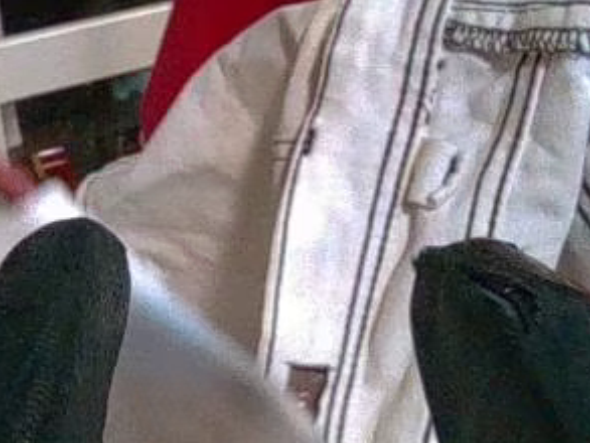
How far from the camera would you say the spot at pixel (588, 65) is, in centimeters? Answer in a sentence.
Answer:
The spot at pixel (588, 65) lies at roughly 23.1 centimeters from the camera.
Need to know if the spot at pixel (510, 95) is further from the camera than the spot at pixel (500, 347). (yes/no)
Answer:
Yes
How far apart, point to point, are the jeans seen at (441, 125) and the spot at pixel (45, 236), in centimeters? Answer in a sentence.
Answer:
The actual distance between the jeans seen at (441, 125) and the spot at pixel (45, 236) is close to 17.5 centimeters.
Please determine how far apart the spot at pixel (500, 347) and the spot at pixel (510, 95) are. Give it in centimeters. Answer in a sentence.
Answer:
Taking depth into account, the spot at pixel (500, 347) and the spot at pixel (510, 95) are 17.3 centimeters apart.
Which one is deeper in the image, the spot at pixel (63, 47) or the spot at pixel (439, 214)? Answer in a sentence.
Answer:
Of the spot at pixel (439, 214) and the spot at pixel (63, 47), the camera is farther from the spot at pixel (63, 47).
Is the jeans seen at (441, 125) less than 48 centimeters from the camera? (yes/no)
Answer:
Yes
